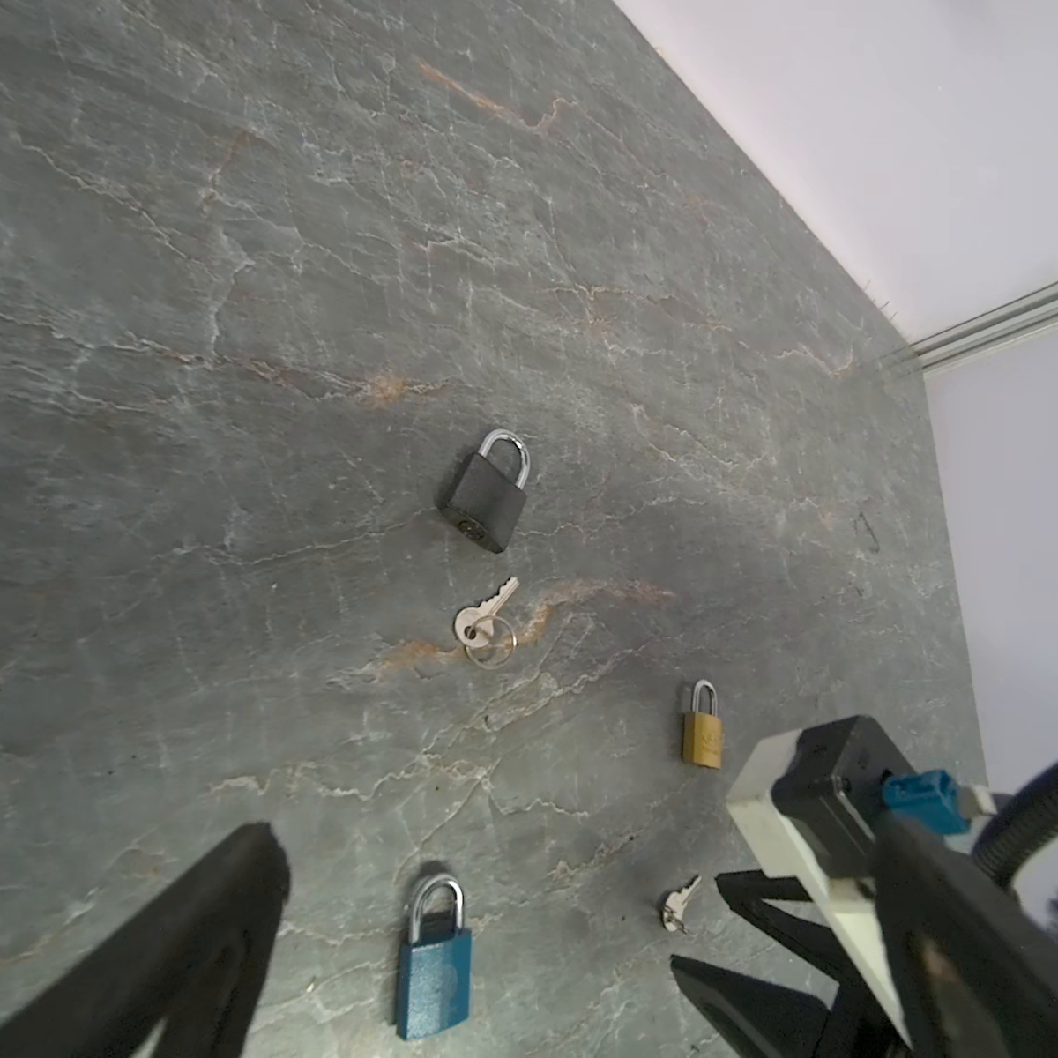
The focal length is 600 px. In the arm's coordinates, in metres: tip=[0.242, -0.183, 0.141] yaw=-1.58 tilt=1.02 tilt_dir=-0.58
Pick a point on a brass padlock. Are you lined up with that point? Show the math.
Brass padlock: at (704, 733)
Going straight down, the gripper lands at: (277, 804)
Offset right in the picture ~ 0.207 m
Offset up in the picture ~ 0.021 m
Picture right, in the arm's axes = (cos(yaw), sin(yaw)) = (cos(-1.58), sin(-1.58)) = (-0.009, -1.000)
Picture up, in the arm's axes = (-sin(yaw), cos(yaw)) = (1.000, -0.009)
Move = offset right * picture right + offset up * picture up = 0.207 * (-0.009, -1.000) + 0.021 * (1.000, -0.009) = (0.019, -0.207) m
New position = tip + move = (0.242, -0.183) + (0.019, -0.207) = (0.261, -0.390) m
Length of the move = sqrt(0.019**2 + (-0.207)**2) = 0.208 m
Lined up (within 0.02 m)? 0.208 >= 0.02, so no
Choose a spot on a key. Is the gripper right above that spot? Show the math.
Key: at (474, 614)
Going straight down, the gripper lands at: (277, 804)
Offset right in the picture ~ 0.067 m
Offset up in the picture ~ 0.064 m
Picture right, in the arm's axes = (cos(yaw), sin(yaw)) = (cos(-1.58), sin(-1.58)) = (-0.009, -1.000)
Picture up, in the arm's axes = (-sin(yaw), cos(yaw)) = (1.000, -0.009)
Move = offset right * picture right + offset up * picture up = 0.067 * (-0.009, -1.000) + 0.064 * (1.000, -0.009) = (0.063, -0.068) m
New position = tip + move = (0.242, -0.183) + (0.063, -0.068) = (0.305, -0.251) m
Length of the move = sqrt(0.063**2 + (-0.068)**2) = 0.093 m
Lined up (within 0.02 m)? 0.093 >= 0.02, so no
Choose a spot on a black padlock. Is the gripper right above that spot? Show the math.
Black padlock: at (480, 504)
Going straight down, the gripper lands at: (277, 804)
Offset right in the picture ~ 0.061 m
Offset up in the picture ~ 0.105 m
Picture right, in the arm's axes = (cos(yaw), sin(yaw)) = (cos(-1.58), sin(-1.58)) = (-0.009, -1.000)
Picture up, in the arm's axes = (-sin(yaw), cos(yaw)) = (1.000, -0.009)
Move = offset right * picture right + offset up * picture up = 0.061 * (-0.009, -1.000) + 0.105 * (1.000, -0.009) = (0.104, -0.062) m
New position = tip + move = (0.242, -0.183) + (0.104, -0.062) = (0.346, -0.245) m
Length of the move = sqrt(0.104**2 + (-0.062)**2) = 0.121 m
Lined up (within 0.02 m)? 0.121 >= 0.02, so no
